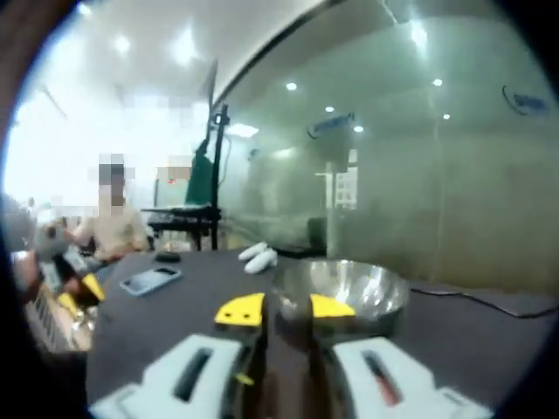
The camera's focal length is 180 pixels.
Question: distance from camera to the bowl near (342, 288)? Report lengths in inches. Roughly is fine.
Answer: 12

Question: Does the phone near (151, 279) lie beyond 8.3 in of the camera?
Answer: yes

Question: distance from camera to pixel (195, 257)? Report lengths in inches. Roughly is fine.
Answer: 22

Question: How far away does pixel (333, 149) sit from the point where this was shot? Report lengths in inches. Roughly is fine.
Answer: 26

Question: I'm wondering how far the phone near (151, 279) is from the bowl near (342, 288). Report lengths in inches. Roughly is fine.
Answer: 17

